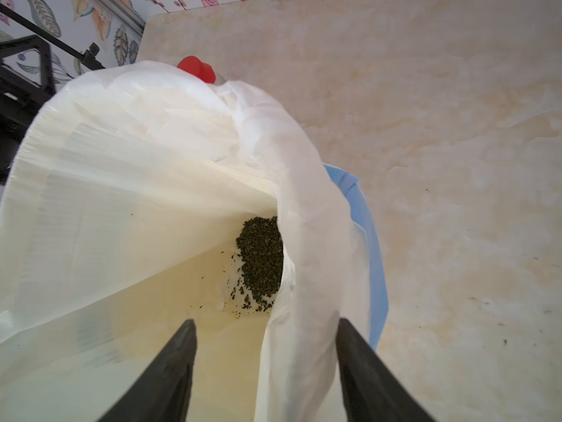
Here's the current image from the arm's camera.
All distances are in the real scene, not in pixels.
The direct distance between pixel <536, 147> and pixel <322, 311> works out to 373 millimetres.
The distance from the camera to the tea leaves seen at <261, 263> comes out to 360 millimetres.
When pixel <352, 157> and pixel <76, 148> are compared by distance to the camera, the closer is pixel <76, 148>.
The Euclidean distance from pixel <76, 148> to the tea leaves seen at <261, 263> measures 258 millimetres.
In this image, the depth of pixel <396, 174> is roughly 352 millimetres.
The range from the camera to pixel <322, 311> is 88 millimetres.
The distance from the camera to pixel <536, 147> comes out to 300 millimetres.
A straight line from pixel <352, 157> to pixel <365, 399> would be 341 millimetres long.
